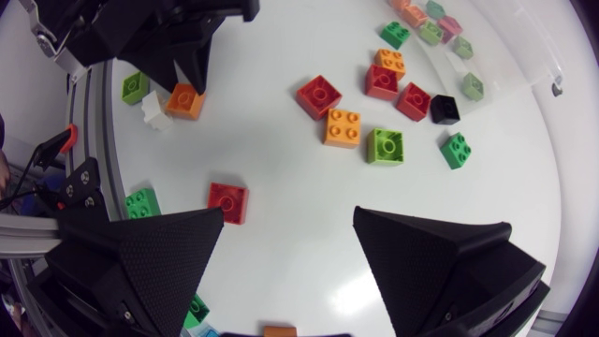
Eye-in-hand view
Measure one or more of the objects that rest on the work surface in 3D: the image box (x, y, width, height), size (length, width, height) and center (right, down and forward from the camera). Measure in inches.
- white toy brick: [141, 90, 31, 40]; [1.3, 1.0, 1.2]; [-5.9, -2.3, 7.4] in

